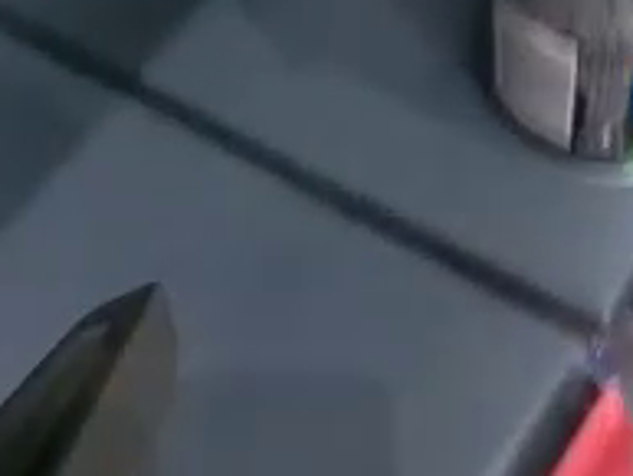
Tell me: pixel (309, 444) or pixel (168, 155), which is nearer the camera?
Answer:
Pixel (309, 444), by the look of it.
Estimate the distance between the camera and pixel (336, 149).
Answer:
Roughly 28.1 centimetres.
What distance separates pixel (221, 109) from the camera?
Answer:
That's 29.2 centimetres.
